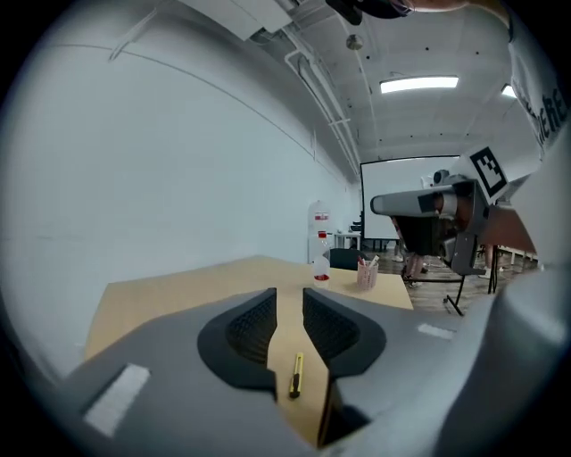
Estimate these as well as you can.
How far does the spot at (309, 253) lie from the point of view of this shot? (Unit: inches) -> 71.3 in
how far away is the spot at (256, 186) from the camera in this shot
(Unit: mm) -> 1088 mm
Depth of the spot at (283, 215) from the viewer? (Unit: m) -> 1.382 m
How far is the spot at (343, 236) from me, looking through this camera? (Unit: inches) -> 106.9 in
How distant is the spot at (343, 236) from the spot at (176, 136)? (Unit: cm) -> 291.8 cm
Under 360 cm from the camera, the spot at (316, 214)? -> Yes
